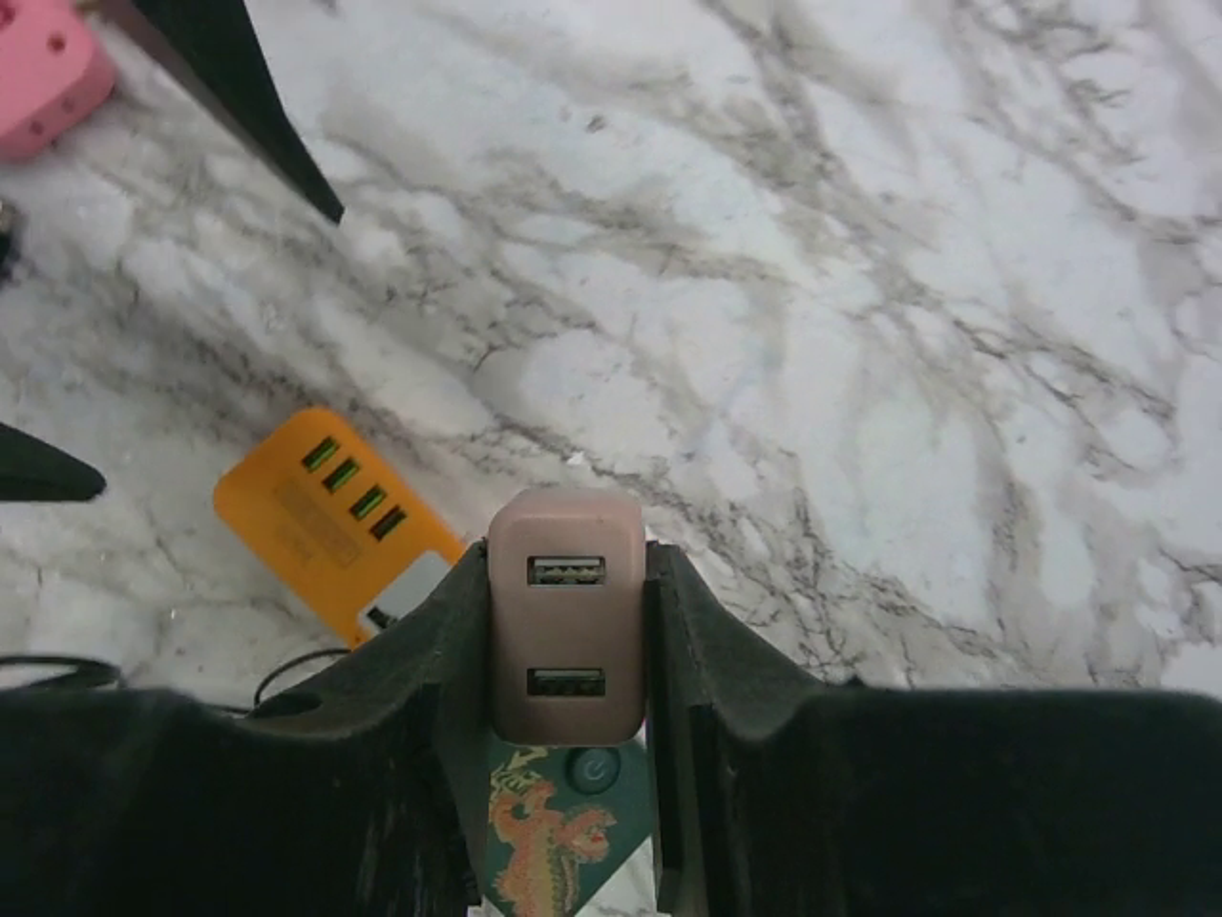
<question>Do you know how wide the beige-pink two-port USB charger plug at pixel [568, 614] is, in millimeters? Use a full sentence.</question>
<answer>Edge to edge, the beige-pink two-port USB charger plug at pixel [568, 614] spans 24 mm.</answer>
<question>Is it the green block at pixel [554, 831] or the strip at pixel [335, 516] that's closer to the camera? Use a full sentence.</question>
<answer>Between the strip at pixel [335, 516] and the green block at pixel [554, 831], the nearer to the camera turns out to be the green block.</answer>
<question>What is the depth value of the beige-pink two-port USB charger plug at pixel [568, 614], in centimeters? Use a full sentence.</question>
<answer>The beige-pink two-port USB charger plug at pixel [568, 614] appears at a camera distance of 11.9 cm.</answer>
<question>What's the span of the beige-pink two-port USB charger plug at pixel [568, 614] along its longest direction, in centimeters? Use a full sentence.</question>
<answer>The physical length of the beige-pink two-port USB charger plug at pixel [568, 614] comes to roughly 4.1 cm.</answer>
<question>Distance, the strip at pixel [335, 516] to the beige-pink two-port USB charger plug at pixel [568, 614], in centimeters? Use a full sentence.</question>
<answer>The distance separating the strip at pixel [335, 516] and the beige-pink two-port USB charger plug at pixel [568, 614] is roughly 15.1 cm.</answer>
